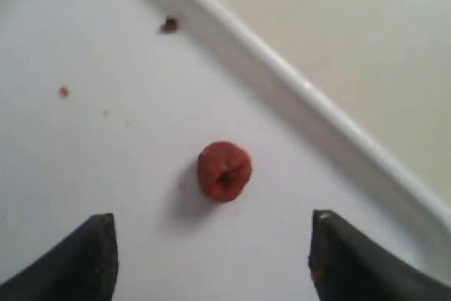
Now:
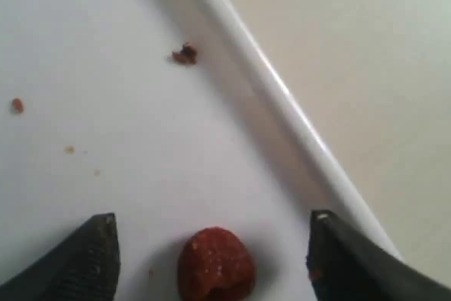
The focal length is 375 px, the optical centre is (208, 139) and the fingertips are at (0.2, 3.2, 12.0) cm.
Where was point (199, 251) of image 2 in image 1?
[208, 155]
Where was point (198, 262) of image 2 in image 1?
[208, 161]
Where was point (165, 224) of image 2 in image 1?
[183, 150]
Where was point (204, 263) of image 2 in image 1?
[213, 160]
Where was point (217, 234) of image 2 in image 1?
[219, 144]
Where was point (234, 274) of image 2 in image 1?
[234, 162]
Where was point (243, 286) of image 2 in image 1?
[242, 172]
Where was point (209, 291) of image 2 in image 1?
[219, 174]
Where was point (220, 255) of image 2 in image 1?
[222, 153]
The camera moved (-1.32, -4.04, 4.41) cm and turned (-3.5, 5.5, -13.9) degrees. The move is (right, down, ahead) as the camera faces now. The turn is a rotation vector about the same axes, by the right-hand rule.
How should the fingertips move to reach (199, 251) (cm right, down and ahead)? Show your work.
Match in image 1: (208, 155)
Lens distortion: small
With the camera's turn undone = (208, 155) rotated by (3.5, -5.5, 13.9) degrees = (171, 127)
Disparity in y = 127 − 251 = -124 px
Pixels from centre = 127 − 139 = -12 px
Depth = (focal length × move down − pixels from centre × move ahead) ÷ disparity = (375 × (-4.04) − (-12) × 4.41) ÷ (-124) = (-1515 − (-52.92)) ÷ (-124) = -1462.08 ÷ (-124) = 11.8 cm
Right of the camera = (x − centre x) × depth ÷ focal length = (199 − 208) × 11.8 ÷ 375 = -0.3 cm
Down from the camera = (y − centre y) × depth ÷ focal length = (251 − 139) × 11.8 ÷ 375 = 3.5 cm
From the fingertips = (right, down, depth) − fingertips = (-0.3, 3.5, 11.8) − (0.2, 3.2, 12.0) = (-0.5, 0.3, -0.2) cm
Would closing now pinch that exact spot? yes
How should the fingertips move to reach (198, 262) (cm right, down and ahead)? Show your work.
Match in image 1: (208, 161)
Lens distortion: small
With the camera's turn undone = (208, 161) rotated by (3.5, -5.5, 13.9) degrees = (170, 133)
Disparity in y = 133 − 262 = -129 px
Pixels from centre = 133 − 139 = -6 px
Depth = (focal length × move down − pixels from centre × move ahead) ÷ disparity = (375 × (-4.04) − (-6) × 4.41) ÷ (-129) = (-1515 − (-26.46)) ÷ (-129) = -1488.54 ÷ (-129) = 11.5 cm
Right of the camera = (x − centre x) × depth ÷ focal length = (198 − 208) × 11.5 ÷ 375 = -0.3 cm
Down from the camera = (y − centre y) × depth ÷ focal length = (262 − 139) × 11.5 ÷ 375 = 3.8 cm
From the fingertips = (right, down, depth) − fingertips = (-0.3, 3.8, 11.5) − (0.2, 3.2, 12.0) = (-0.5, 0.6, -0.5) cm
Would closing now pinch that exact spot? yes
